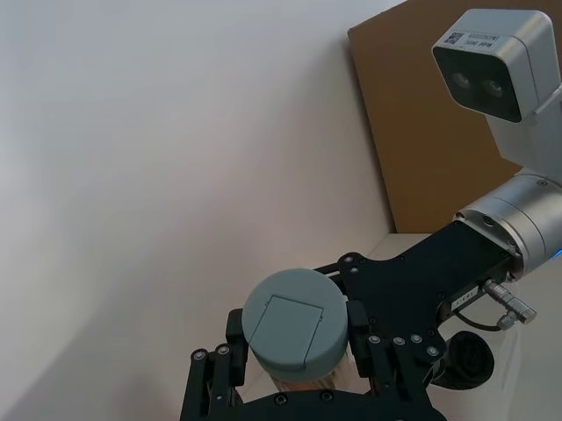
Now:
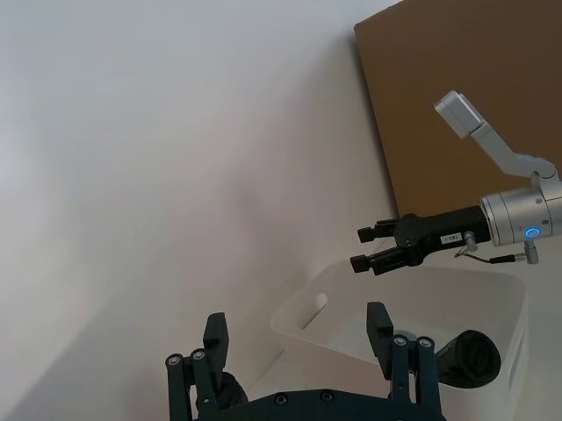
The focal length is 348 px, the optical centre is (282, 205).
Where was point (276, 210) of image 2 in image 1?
[271, 214]
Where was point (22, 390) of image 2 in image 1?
[16, 396]
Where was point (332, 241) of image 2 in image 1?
[327, 244]
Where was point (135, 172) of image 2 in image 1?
[131, 176]
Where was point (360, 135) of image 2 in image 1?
[354, 139]
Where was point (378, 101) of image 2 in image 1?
[372, 105]
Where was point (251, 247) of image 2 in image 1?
[247, 251]
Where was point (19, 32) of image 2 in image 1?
[15, 37]
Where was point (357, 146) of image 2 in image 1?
[352, 150]
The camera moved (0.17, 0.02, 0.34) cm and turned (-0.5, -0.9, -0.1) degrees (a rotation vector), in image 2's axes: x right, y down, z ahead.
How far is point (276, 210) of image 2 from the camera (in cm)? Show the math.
In image 1: (271, 214)
Lens distortion: small
With the camera's turn undone = (271, 214) rotated by (0.5, 0.9, 0.1) degrees = (276, 211)
Disparity in y = 211 − 210 = 1 px, too small to triangulate
Estimated depth ≈ 61.9 cm
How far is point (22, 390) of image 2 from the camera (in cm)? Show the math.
In image 1: (16, 396)
Lens distortion: small
With the camera's turn undone = (16, 396) rotated by (0.5, 0.9, 0.1) degrees = (25, 389)
Disparity in x = 25 − 22 = 3 px, too small to triangulate
Estimated depth ≈ 35.0 cm
